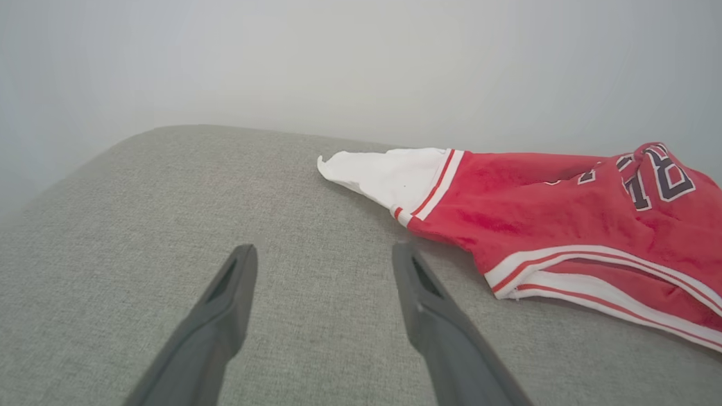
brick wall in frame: No.
